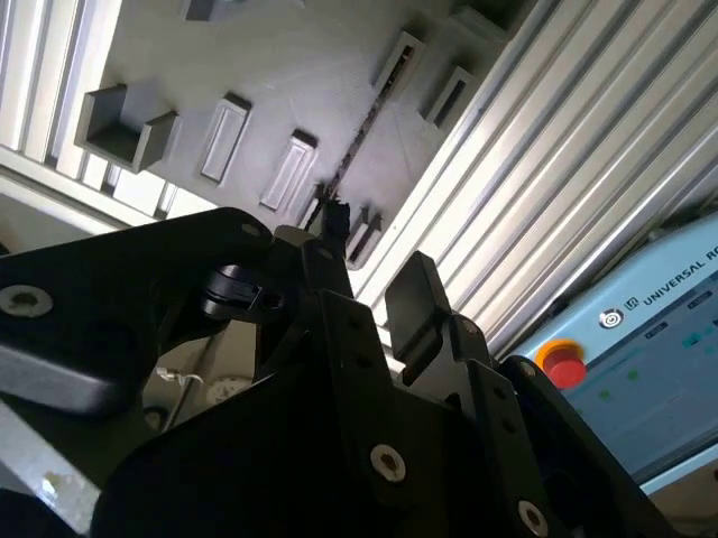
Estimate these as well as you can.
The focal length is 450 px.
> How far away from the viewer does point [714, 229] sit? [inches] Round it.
Looks like 12 inches.
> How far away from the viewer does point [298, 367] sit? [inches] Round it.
Looks like 3 inches.
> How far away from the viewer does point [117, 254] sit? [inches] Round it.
Looks like 3 inches.
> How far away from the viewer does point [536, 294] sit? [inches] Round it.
Looks like 14 inches.
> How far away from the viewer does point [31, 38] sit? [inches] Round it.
Looks like 11 inches.
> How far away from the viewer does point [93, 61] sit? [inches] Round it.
Looks like 11 inches.
